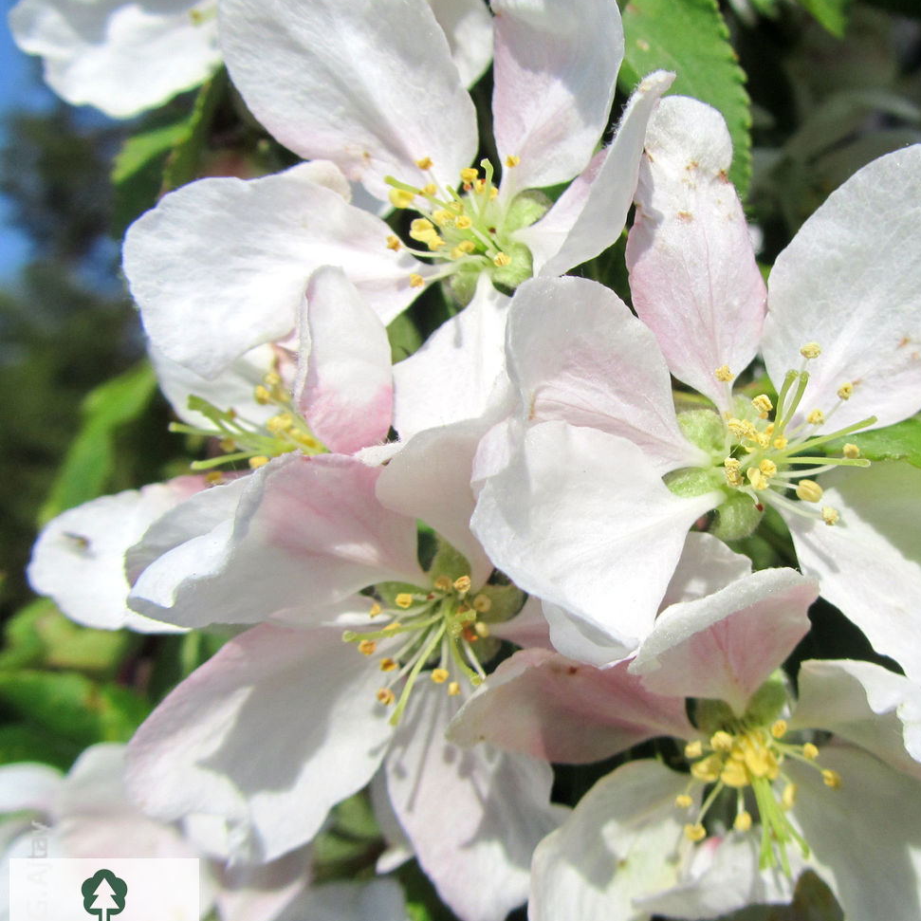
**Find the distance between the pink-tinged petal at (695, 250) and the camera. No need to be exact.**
about 10 centimetres

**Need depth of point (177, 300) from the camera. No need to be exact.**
about 11 centimetres

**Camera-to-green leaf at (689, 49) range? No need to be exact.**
about 12 centimetres

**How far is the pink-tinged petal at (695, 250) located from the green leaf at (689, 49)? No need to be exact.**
about 2 centimetres

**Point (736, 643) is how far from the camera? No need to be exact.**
about 10 centimetres

